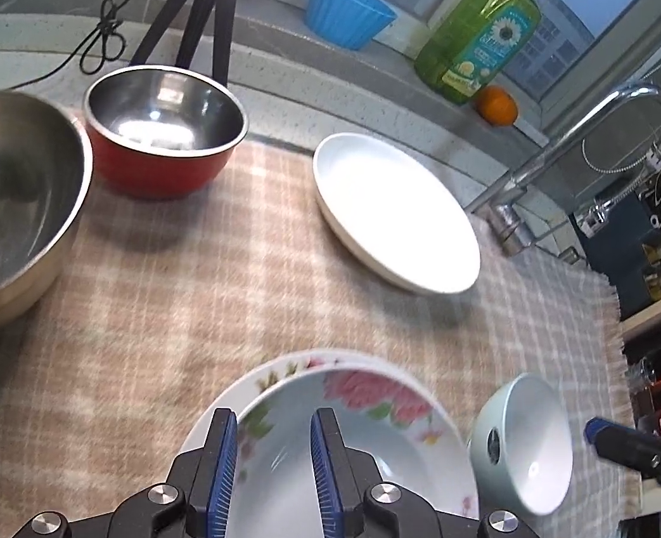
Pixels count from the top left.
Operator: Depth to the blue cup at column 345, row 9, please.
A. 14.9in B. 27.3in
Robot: A
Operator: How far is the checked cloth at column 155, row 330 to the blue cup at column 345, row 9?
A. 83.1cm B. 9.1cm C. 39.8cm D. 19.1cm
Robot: C
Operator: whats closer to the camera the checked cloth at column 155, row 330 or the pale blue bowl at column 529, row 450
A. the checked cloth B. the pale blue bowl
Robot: A
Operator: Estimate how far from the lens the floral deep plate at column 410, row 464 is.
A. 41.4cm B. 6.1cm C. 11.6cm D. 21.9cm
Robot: D
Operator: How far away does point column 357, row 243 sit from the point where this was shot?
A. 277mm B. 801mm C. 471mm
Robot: A
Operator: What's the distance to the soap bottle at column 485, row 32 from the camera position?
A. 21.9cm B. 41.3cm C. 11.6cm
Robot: B
